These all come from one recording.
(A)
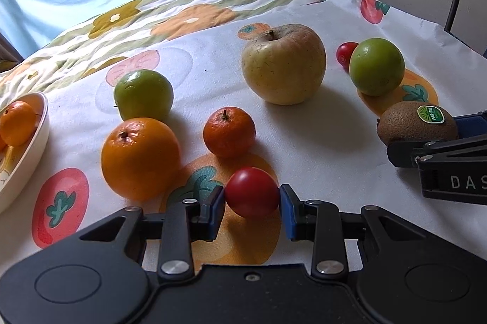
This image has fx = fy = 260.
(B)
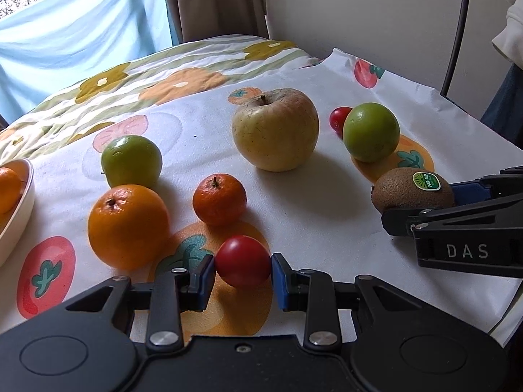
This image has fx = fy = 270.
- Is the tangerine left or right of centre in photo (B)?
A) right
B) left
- B) left
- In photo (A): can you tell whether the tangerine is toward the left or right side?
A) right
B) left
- B) left
